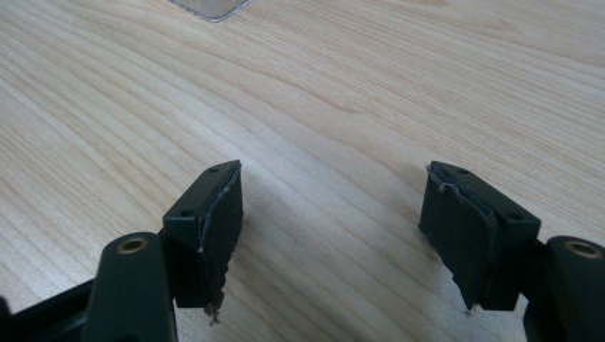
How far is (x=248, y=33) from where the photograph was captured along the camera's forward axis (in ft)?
0.51

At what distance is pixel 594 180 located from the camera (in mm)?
115

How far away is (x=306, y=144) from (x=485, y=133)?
0.07 m

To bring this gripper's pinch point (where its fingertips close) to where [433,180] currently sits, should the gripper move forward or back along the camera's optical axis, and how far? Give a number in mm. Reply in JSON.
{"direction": "back", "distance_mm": 27}

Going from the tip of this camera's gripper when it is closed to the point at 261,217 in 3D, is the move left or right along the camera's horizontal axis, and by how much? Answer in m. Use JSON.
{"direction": "left", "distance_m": 0.023}

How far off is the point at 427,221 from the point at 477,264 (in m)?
0.03

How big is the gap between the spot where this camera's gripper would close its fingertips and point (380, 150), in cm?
2.8

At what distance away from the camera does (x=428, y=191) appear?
0.09 metres

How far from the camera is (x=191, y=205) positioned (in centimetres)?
6.8

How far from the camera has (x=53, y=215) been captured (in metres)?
0.11

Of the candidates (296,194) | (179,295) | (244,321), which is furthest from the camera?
(296,194)

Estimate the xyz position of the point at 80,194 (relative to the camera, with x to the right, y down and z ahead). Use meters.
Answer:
(-0.081, 0.009, 0.112)

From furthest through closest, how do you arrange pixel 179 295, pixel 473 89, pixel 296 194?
pixel 473 89, pixel 296 194, pixel 179 295

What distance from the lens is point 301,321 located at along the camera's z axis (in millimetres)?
92

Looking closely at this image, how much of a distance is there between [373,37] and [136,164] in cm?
12.3

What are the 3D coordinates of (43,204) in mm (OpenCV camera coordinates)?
(-93, 12, 110)

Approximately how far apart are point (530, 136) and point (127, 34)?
0.627 ft

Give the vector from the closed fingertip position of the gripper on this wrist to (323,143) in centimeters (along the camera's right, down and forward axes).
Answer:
(0.0, -1.7, 1.1)

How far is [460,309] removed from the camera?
3.68 inches

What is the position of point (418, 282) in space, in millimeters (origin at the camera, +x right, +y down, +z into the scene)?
(37, 35, 97)

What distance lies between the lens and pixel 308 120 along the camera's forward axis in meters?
0.13

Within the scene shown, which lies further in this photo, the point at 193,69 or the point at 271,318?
the point at 193,69

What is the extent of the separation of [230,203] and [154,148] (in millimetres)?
58

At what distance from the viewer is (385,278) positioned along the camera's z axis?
9.8cm

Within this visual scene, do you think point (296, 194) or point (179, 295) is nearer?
point (179, 295)

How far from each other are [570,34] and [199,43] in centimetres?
18.5

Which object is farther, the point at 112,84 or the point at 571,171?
the point at 112,84
